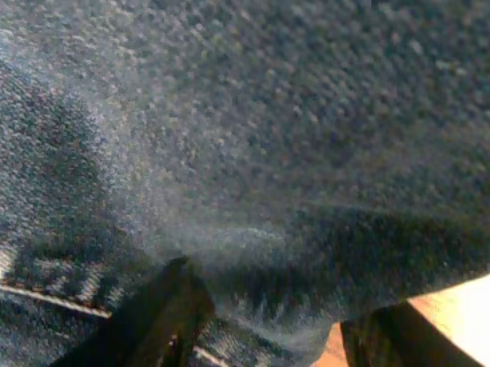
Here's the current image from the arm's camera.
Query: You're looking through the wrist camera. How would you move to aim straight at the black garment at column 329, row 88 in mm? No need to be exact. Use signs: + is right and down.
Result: [11, -47]
